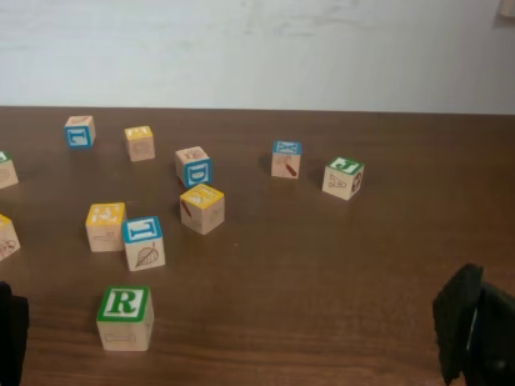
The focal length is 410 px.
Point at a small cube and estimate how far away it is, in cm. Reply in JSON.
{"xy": [344, 169], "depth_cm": 41.3}
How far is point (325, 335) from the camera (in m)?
0.279
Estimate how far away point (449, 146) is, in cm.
51.3
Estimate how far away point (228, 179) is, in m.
0.453
